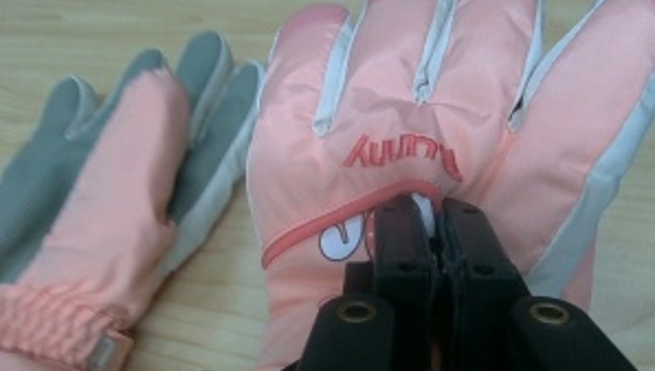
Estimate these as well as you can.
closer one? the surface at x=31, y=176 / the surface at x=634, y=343 The surface at x=634, y=343.
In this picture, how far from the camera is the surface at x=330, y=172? 11.9 centimeters.
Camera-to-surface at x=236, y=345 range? 19.4 centimeters.
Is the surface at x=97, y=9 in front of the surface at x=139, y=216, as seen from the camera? No.
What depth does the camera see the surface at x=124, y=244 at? 17.8 centimeters.
